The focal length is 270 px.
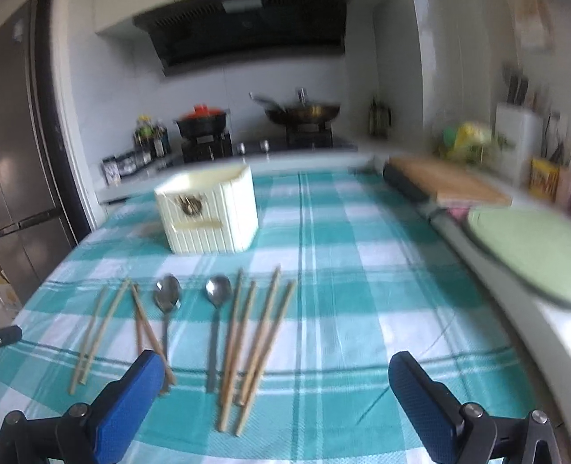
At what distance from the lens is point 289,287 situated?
37.8 cm

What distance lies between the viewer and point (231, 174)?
1.741 ft

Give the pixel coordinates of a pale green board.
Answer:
(542, 253)

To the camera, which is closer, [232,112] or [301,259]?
[301,259]

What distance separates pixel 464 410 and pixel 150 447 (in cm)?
25.6

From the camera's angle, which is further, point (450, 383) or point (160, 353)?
point (160, 353)

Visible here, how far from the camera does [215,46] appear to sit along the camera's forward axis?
1037 mm

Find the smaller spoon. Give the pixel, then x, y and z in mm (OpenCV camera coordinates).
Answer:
[217,293], at (-94, 83, 361)

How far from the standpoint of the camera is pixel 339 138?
3.813 ft

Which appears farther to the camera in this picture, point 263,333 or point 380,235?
point 380,235

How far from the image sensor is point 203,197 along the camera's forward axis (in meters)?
0.428

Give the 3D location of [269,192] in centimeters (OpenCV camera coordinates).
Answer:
(-4.2, -10.9, 74.6)

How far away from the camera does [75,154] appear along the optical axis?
74.4cm

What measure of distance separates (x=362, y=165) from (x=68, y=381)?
3.041 ft

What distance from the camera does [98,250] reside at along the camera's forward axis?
0.544m

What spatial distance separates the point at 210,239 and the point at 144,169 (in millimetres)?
828

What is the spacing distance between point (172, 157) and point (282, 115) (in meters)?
0.569

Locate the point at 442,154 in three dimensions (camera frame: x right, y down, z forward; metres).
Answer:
(0.563, -0.300, 0.843)

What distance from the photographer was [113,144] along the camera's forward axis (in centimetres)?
100.3
